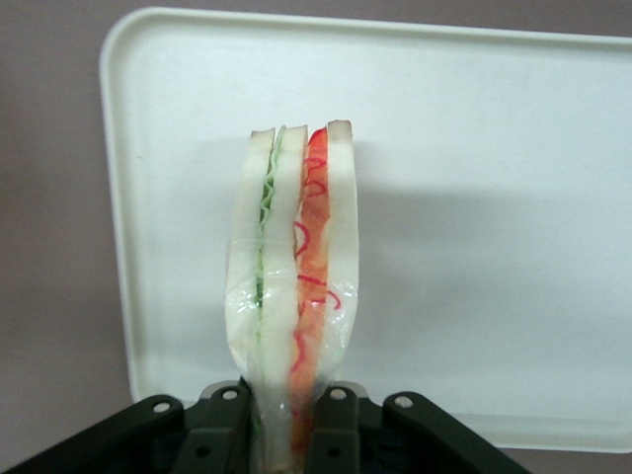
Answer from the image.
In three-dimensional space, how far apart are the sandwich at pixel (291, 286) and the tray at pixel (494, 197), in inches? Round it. 6
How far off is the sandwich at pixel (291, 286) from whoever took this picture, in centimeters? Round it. 13
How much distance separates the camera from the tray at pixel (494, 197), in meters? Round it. 0.23
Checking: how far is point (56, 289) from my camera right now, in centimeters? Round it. 25
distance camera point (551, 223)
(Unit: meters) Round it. 0.23
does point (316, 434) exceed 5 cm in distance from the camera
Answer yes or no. Yes.
